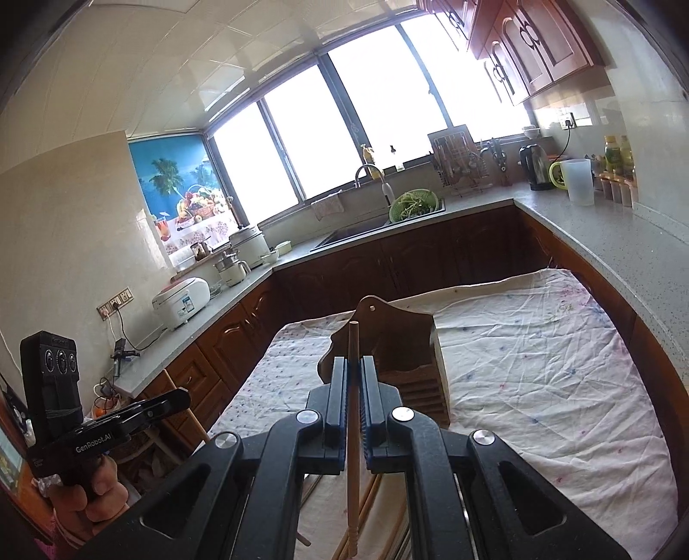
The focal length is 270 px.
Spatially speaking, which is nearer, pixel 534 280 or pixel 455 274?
pixel 534 280

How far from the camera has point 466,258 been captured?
1218 mm

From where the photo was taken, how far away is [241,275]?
1619mm

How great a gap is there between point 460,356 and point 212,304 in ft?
4.54

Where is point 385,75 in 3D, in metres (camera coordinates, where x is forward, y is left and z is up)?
(1.437, -0.257, 1.621)

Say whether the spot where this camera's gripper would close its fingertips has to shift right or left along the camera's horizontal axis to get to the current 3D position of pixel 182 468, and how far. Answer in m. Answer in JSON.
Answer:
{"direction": "left", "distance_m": 0.047}

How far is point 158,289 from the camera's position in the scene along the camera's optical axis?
1384mm

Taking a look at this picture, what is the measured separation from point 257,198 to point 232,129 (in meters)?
0.77

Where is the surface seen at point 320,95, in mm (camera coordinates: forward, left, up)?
(1648, 234, 1581)

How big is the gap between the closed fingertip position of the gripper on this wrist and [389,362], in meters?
0.20

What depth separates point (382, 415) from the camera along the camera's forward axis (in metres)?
0.08

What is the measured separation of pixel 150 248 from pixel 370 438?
1881 mm

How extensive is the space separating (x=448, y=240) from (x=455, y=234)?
0.05 m

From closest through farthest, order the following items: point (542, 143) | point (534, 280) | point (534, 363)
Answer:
point (534, 363), point (534, 280), point (542, 143)

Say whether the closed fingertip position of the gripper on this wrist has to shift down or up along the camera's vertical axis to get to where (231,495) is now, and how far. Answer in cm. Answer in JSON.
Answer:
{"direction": "down", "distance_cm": 1.7}

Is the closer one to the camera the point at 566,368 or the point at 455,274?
the point at 566,368

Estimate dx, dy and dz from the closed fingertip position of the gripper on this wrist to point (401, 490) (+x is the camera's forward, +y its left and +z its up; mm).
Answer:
(123, -60, -197)

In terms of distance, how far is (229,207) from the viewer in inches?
87.82

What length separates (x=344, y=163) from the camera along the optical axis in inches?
74.22

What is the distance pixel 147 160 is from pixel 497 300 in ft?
7.80

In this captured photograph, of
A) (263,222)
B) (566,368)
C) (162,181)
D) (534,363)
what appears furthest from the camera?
(263,222)

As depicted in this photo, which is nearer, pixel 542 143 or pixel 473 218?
pixel 473 218

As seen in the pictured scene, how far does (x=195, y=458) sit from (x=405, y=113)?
6.773 ft

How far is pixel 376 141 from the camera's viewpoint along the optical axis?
1713 mm

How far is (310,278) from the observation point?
5.115 ft

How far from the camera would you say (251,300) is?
1.42 m

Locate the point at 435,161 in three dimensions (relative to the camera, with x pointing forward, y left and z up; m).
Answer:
(1.371, -0.505, 0.796)
